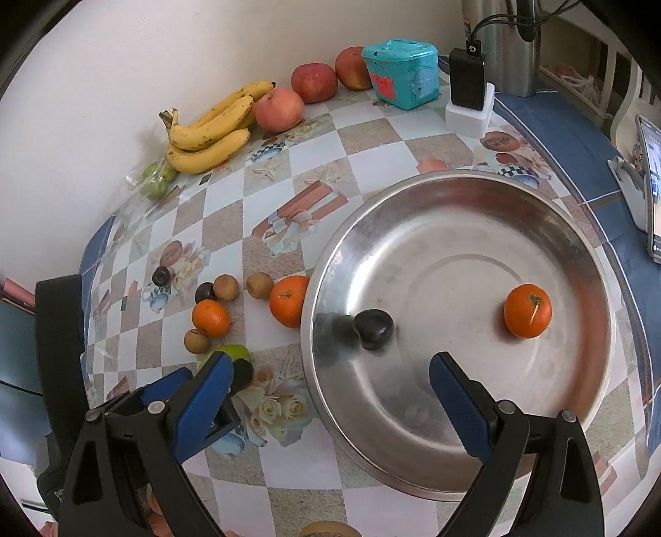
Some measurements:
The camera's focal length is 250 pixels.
Q1. what depth is the dark plum at pixel 372,328 at
A1. The z-distance from the camera to the dark plum at pixel 372,328 is 6.5 in.

Q2. Checking: how far is the point at 516,212 from the dark plum at pixel 372,328?
A2. Straight-line distance, the point at 516,212 to the dark plum at pixel 372,328: 6.0 in.

Q3. Estimate how far the point at 455,273 lies from the point at 287,298 in the physical scene.
A3. The direct distance between the point at 287,298 and the point at 455,273 works out to 5.1 in.

Q4. Has the point at 340,154 got more than 20 in of space between it and the camera? (Y/N)
A4. N.

Q5. Give me the range from the camera to the point at 287,298.
A5. The photo places the point at 287,298 at a depth of 7.1 in.

